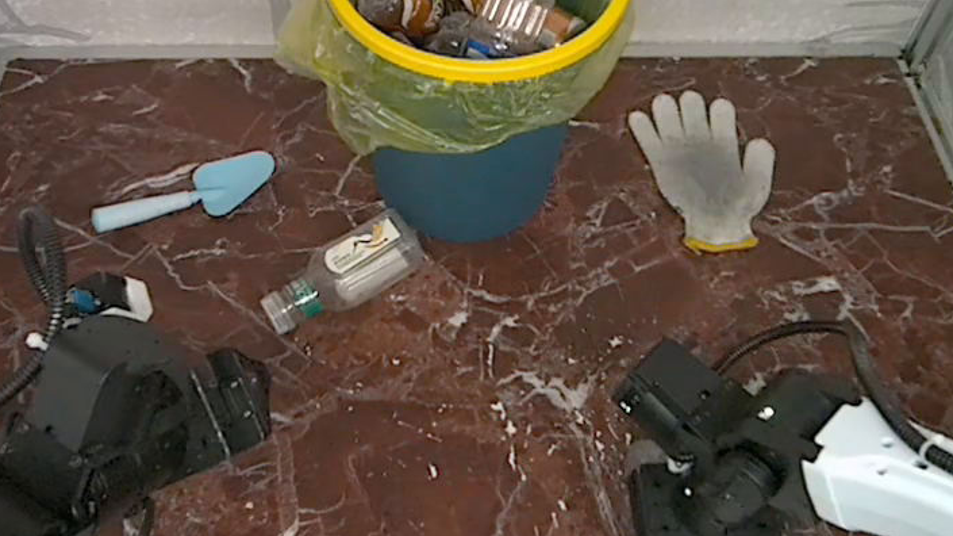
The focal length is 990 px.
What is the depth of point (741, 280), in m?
1.04
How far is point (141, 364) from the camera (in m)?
0.54
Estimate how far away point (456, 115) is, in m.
0.85
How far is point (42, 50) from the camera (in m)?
1.27
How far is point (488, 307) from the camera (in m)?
1.02
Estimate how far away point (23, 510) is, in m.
0.49
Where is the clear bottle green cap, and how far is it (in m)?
(345, 267), 0.984 m
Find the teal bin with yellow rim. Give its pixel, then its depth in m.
(472, 196), 1.105 m
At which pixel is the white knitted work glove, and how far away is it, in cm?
(719, 180), 110.5 cm
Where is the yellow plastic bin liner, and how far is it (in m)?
(379, 104), 0.880 m
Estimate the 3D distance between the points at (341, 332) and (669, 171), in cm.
41.3
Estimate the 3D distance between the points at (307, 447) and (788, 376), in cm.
46.1
